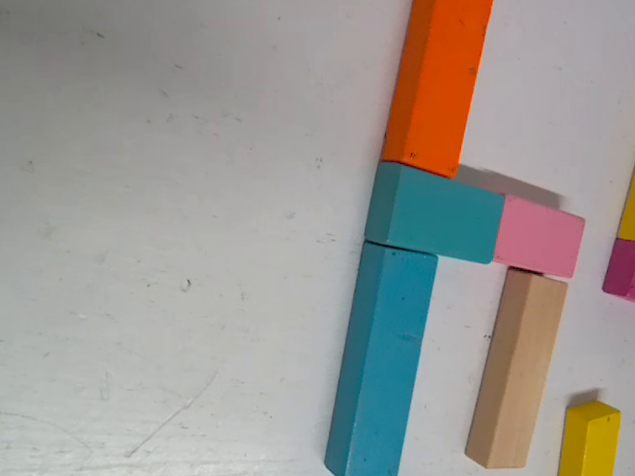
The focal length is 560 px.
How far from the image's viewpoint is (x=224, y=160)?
19.2 cm

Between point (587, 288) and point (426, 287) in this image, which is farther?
point (587, 288)

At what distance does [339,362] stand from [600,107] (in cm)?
18.5

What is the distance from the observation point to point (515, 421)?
27.1cm

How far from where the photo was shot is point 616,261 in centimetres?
31.6

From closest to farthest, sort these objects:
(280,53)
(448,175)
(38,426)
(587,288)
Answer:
(38,426) → (280,53) → (448,175) → (587,288)

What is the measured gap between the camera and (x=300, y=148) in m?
0.206

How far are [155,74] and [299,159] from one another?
5.7 cm

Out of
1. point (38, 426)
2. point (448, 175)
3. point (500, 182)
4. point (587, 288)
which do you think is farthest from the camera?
point (587, 288)

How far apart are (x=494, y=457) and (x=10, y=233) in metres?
0.227

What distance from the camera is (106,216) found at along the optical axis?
0.174 m

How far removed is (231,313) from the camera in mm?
200

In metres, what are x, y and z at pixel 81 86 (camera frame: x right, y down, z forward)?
(-0.070, -0.042, 0.166)

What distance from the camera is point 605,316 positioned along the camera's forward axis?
1.054 feet

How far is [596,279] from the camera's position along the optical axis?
31.4cm

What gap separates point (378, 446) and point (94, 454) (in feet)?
0.361

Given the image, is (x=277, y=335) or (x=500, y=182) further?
(x=500, y=182)

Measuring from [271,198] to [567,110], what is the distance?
16.5 cm

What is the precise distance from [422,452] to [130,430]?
0.137 meters

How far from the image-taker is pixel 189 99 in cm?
18.3

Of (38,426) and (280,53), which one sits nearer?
(38,426)

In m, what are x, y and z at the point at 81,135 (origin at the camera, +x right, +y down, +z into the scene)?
(-0.071, -0.028, 0.167)

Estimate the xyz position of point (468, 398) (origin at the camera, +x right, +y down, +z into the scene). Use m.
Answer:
(0.071, 0.072, 0.270)
